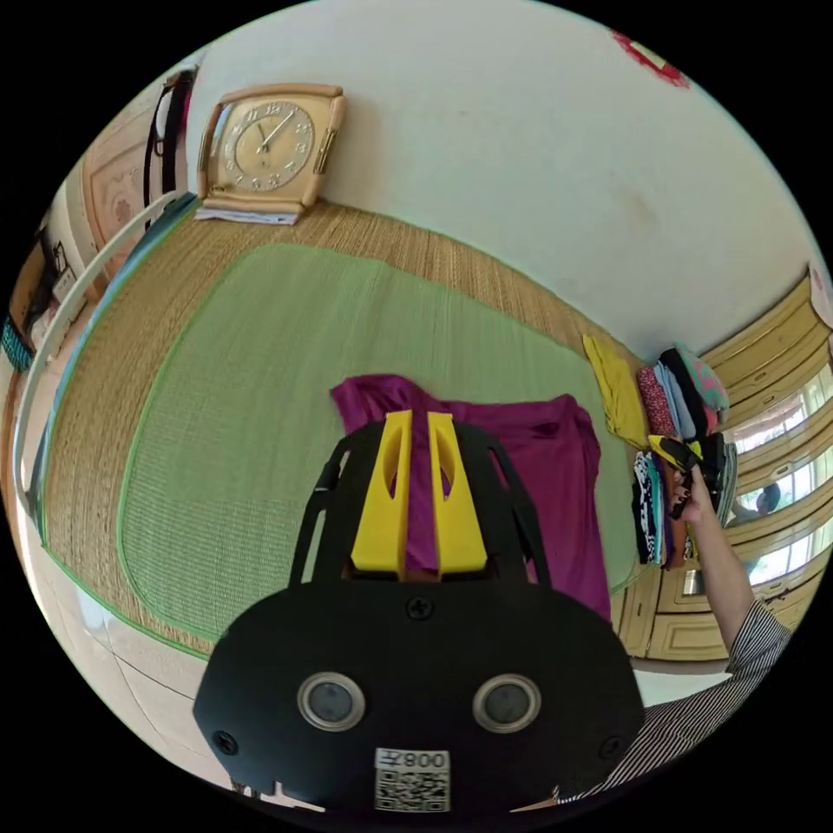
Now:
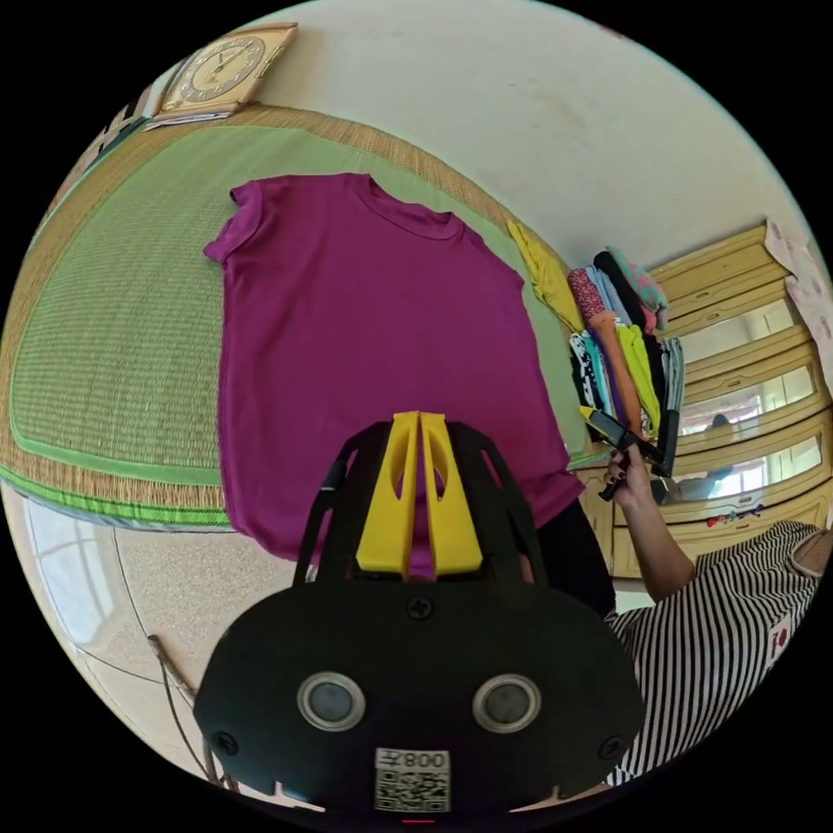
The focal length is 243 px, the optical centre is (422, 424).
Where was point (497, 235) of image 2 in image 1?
[574, 364]
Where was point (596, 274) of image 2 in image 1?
[663, 373]
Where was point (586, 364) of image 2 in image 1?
[646, 489]
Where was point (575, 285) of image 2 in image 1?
[643, 385]
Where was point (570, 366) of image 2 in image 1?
[631, 494]
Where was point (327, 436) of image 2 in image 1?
hidden
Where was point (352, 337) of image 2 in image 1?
hidden
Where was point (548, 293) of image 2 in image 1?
[619, 425]
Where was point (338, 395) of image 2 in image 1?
hidden
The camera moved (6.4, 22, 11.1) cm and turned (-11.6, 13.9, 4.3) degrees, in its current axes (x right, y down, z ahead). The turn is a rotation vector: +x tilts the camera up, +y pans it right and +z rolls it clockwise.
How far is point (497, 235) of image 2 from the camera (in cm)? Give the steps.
Match in image 1: (574, 364)
Lens distortion: too large to triangulate
Estimated depth ~ 58.9 cm
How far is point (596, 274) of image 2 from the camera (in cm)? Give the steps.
Match in image 1: (663, 373)
Lens distortion: too large to triangulate
Estimated depth ~ 83.0 cm
